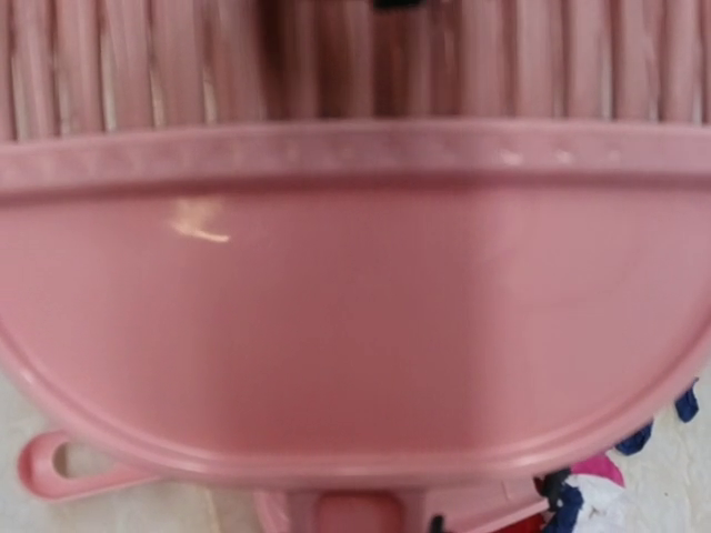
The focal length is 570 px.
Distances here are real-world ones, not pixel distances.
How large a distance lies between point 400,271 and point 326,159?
17 mm

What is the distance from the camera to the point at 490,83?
0.210ft

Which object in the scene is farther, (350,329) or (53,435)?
(53,435)

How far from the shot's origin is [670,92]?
0.204ft

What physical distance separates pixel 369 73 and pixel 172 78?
0.94 inches

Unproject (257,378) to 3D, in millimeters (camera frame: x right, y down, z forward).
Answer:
(-12, 15, 74)

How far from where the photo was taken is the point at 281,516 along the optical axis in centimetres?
20.3

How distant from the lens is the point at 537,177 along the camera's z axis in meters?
0.065

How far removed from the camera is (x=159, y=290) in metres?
0.072

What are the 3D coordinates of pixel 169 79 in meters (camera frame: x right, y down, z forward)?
(-0.022, -0.023, 0.065)

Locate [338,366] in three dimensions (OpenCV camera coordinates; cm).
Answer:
(-0.2, 1.3, 7.4)

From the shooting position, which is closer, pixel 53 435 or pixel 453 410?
pixel 453 410

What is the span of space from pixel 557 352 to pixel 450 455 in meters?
0.020

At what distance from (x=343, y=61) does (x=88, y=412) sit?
0.193 feet

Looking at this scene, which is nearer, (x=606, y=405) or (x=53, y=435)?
(x=606, y=405)

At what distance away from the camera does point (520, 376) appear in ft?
0.241

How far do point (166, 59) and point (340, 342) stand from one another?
0.137ft

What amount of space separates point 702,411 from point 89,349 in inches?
18.03

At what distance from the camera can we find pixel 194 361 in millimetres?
74

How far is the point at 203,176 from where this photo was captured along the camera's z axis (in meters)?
0.067

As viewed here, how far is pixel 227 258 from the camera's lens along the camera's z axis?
0.070 meters
